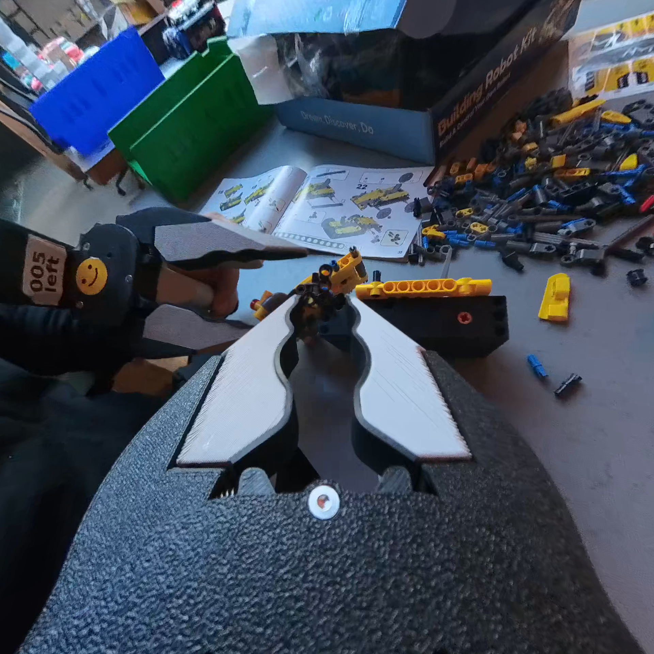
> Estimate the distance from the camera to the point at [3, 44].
259.5 cm
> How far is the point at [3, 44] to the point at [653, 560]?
490.9 cm
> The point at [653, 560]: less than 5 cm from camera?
no
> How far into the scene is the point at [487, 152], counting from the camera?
26.7 cm
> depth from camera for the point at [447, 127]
26.8 cm
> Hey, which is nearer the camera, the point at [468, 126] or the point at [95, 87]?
the point at [468, 126]
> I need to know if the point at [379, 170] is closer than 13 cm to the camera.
no
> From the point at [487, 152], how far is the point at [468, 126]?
4.5 cm
